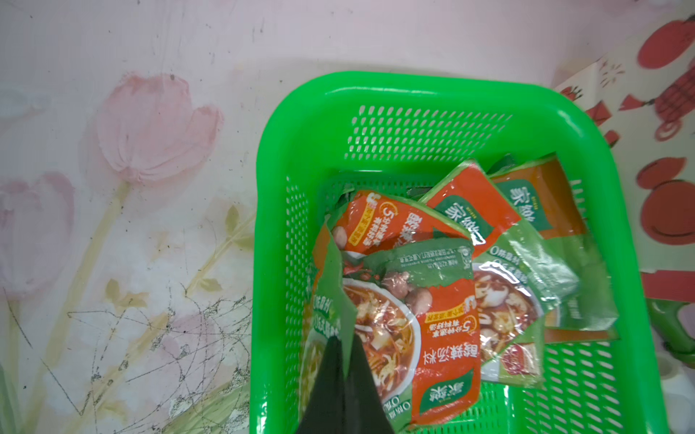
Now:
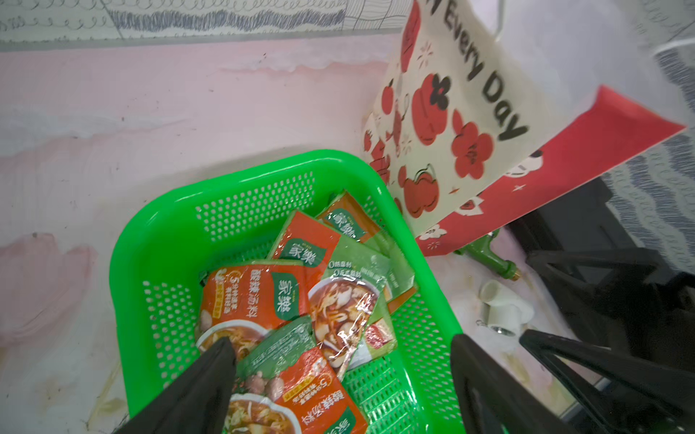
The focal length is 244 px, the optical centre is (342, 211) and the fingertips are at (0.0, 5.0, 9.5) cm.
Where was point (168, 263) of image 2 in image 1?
[303, 163]
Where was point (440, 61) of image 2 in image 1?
out of view
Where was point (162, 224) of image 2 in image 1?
[321, 112]
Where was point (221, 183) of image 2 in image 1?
[402, 84]
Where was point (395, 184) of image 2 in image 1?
[624, 178]
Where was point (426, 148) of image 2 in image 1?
out of view
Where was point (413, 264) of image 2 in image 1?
[623, 303]
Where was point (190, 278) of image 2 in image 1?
[311, 190]
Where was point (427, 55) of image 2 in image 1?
out of view
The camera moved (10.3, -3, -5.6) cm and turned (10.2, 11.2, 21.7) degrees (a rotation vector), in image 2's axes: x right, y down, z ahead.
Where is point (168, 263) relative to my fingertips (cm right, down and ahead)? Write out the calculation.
In image 1: (303, 163)
Lens distortion: small
Corrected for the turn = (303, 163) rotated by (-10.2, -11.2, -21.7) degrees = (246, 232)
Shift in x = 246 - 168 = 78 px
Pixels from centre = 246 - 342 = -96 px
Depth = (focal length * move right - pixels from centre * move ahead) / shift = (244 * 10.3 - (-96) * (-5.6)) / 78 = (2513.2 - 537.6) / 78 = 1975.6 / 78 = 25.3 cm
Right of the camera ≈ -18.1 cm
Down from the camera ≈ 5.1 cm
Offset = (right, down, depth) - fingertips = (-18.1, 5.1, 25.3) - (0.0, 5.0, 9.5) = (-18.1, 0.1, 15.8) cm
Would closing now pinch that exact spot? no
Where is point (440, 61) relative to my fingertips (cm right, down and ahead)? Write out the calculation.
In image 1: out of view, so can't triangulate
Depth ≈ 19.5 cm
Right of the camera ≈ 7.8 cm
Down from the camera ≈ -11.2 cm
Offset = (right, down, depth) - fingertips = (7.8, -11.2, 19.5) - (0.0, 5.0, 9.5) = (7.8, -16.2, 10.0) cm
Would closing now pinch that exact spot? no
